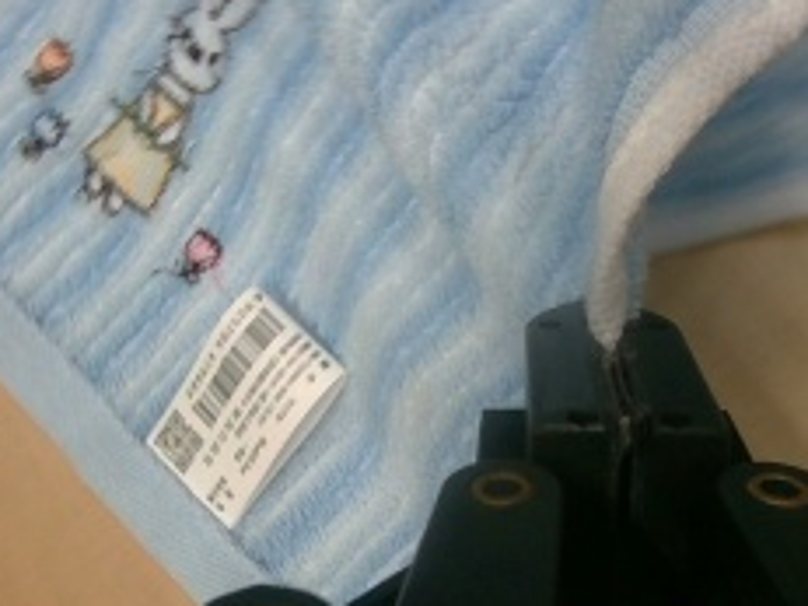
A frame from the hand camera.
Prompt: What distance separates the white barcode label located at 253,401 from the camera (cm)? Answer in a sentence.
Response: In camera coordinates, the white barcode label located at 253,401 has a depth of 15.9cm.

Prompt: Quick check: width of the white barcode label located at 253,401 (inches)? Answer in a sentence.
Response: A grasp on the white barcode label located at 253,401 requires a jaw opening of about 1.6in.

